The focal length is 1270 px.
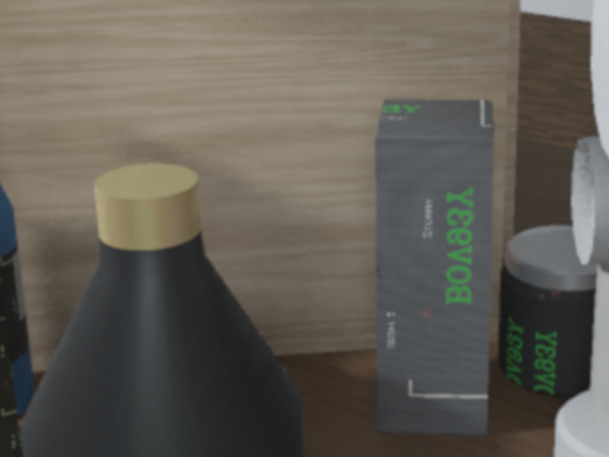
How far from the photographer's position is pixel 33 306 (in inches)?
35.65

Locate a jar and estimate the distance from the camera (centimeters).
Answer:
(547, 313), 83.4 centimeters

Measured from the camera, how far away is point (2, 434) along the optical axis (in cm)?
75.0

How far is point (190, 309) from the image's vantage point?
0.379m

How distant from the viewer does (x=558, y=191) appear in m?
1.217

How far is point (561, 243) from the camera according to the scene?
34.07 inches

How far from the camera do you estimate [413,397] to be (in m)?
0.816

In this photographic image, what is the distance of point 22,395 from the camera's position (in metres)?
0.867

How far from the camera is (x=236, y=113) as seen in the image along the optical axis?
86.0 cm
